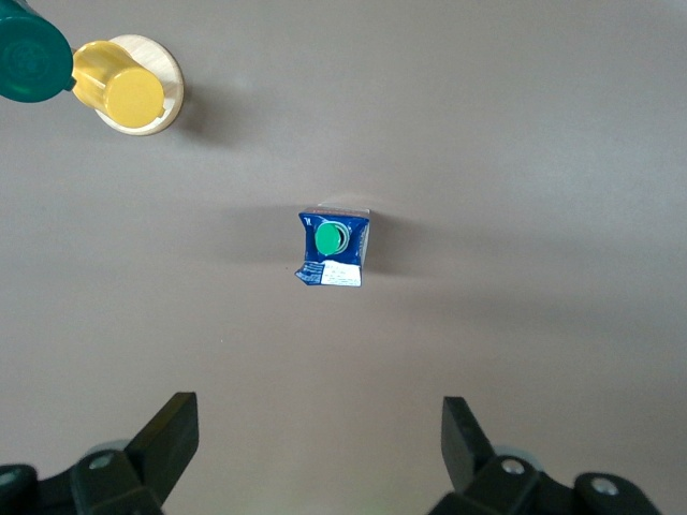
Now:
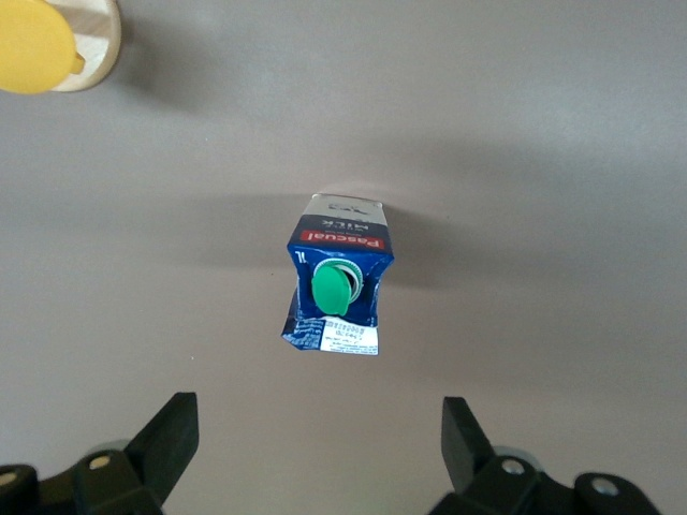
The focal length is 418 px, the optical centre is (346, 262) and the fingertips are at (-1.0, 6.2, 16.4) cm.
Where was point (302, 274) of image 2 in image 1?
[308, 232]
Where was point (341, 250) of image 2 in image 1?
[335, 217]
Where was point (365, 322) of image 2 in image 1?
[351, 262]
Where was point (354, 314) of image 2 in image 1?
[344, 258]
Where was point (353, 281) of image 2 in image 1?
[343, 235]
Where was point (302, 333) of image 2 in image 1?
[308, 272]
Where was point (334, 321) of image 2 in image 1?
[330, 264]
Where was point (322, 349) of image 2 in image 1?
[323, 283]
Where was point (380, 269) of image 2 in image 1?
[361, 227]
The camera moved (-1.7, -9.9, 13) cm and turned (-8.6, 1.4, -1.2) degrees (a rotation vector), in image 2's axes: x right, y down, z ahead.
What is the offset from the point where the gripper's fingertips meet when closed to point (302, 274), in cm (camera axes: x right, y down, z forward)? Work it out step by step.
Same point in image 1: (308, 232)
Lens distortion: small
Without the rotation = (308, 232) rotated by (8.6, -1.4, 1.2) degrees = (298, 167)
Parallax in y = 167 - 274 = -107 px
Pixels from centre = 167 - 262 = -95 px
Depth = (focal length * move down - pixels from centre * move ahead) / parallax = (418 * (-9.9) - (-95) * 13) / (-107) = (-4138.2 - (-1235)) / (-107) = -2903.2 / (-107) = 27.1 cm
Right of the camera = (x - centre x) * depth / focal length = (302 - 346) * 27.1 / 418 = -2.9 cm
Down from the camera = (y - centre y) * depth / focal length = (274 - 262) * 27.1 / 418 = 0.8 cm
From the fingertips = (right, down, depth) - fingertips = (-2.9, 0.8, 27.1) - (-1.0, 6.2, 16.4) = (-1.9, -5.4, 10.7) cm
Between the fingers? no
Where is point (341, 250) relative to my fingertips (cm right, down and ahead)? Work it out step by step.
Same point in image 1: (335, 217)
Lens distortion: small
Without the rotation = (335, 217) rotated by (8.6, -1.4, 1.2) degrees = (326, 152)
Parallax in y = 152 - 250 = -98 px
Pixels from centre = 152 - 262 = -110 px
Depth = (focal length * move down - pixels from centre * move ahead) / parallax = (418 * (-9.9) - (-110) * 13) / (-98) = (-4138.2 - (-1430)) / (-98) = -2708.2 / (-98) = 27.6 cm
Right of the camera = (x - centre x) * depth / focal length = (341 - 346) * 27.6 / 418 = -0.3 cm
Down from the camera = (y - centre y) * depth / focal length = (250 - 262) * 27.6 / 418 = -0.8 cm
From the fingertips = (right, down, depth) - fingertips = (-0.3, -0.8, 27.6) - (-1.0, 6.2, 16.4) = (0.7, -7.0, 11.2) cm
Between the fingers? no
